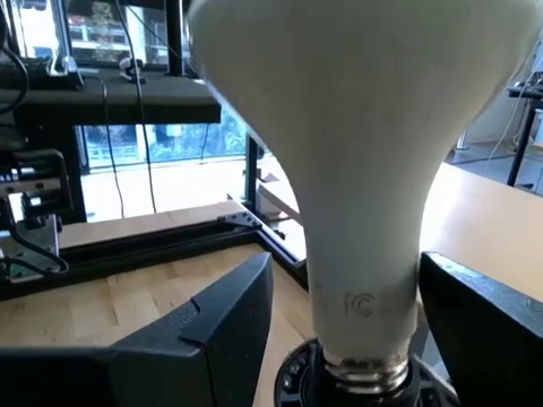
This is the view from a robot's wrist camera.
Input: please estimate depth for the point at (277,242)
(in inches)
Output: I'd estimate 23.2 inches.
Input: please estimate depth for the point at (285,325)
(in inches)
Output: I'd estimate 17.3 inches.
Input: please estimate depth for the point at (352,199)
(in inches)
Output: I'd estimate 3.3 inches.
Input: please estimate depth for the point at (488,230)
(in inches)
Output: I'd estimate 27.7 inches.
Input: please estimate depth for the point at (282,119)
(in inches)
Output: I'd estimate 3.2 inches.
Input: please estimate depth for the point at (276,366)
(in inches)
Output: I'd estimate 14.9 inches.
